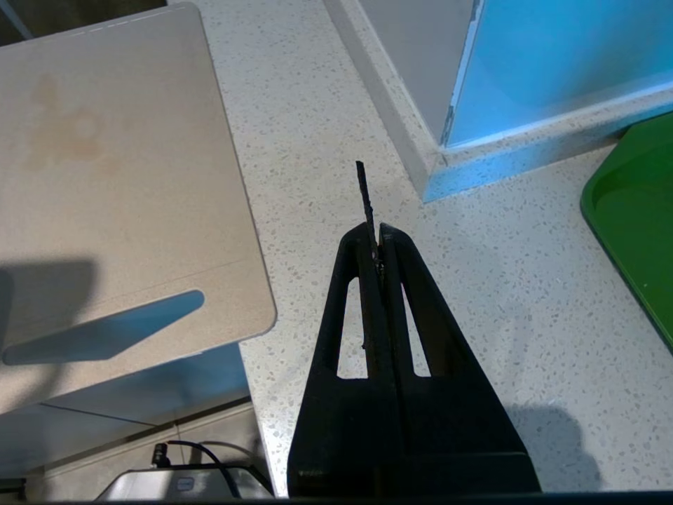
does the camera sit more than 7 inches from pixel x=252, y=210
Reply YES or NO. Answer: YES
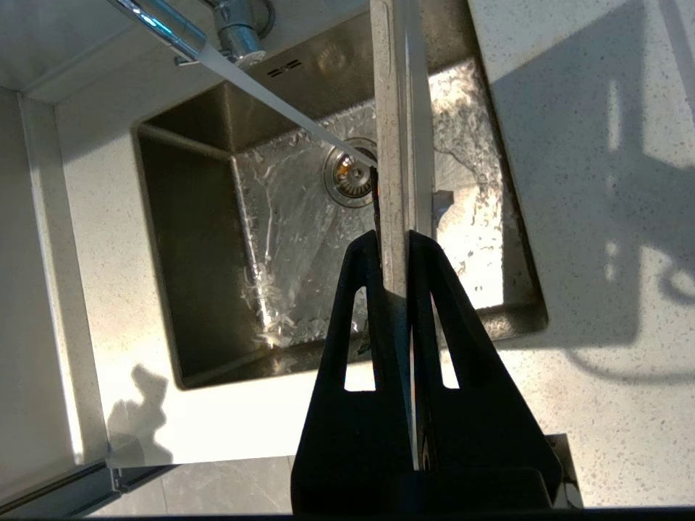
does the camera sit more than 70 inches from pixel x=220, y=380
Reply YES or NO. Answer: NO
